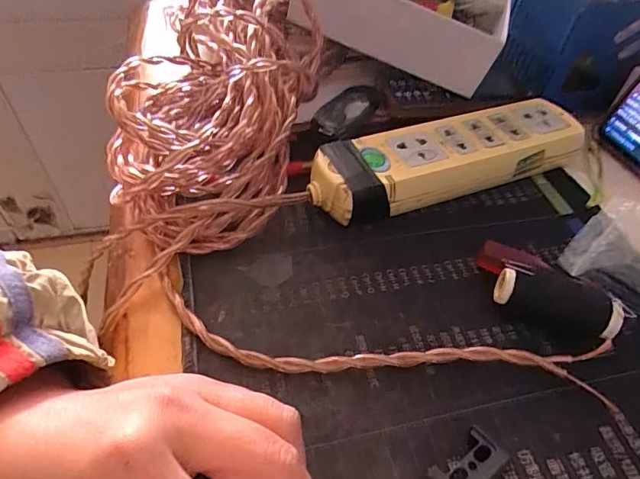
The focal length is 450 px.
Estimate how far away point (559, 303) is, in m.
0.242
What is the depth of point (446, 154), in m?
0.310
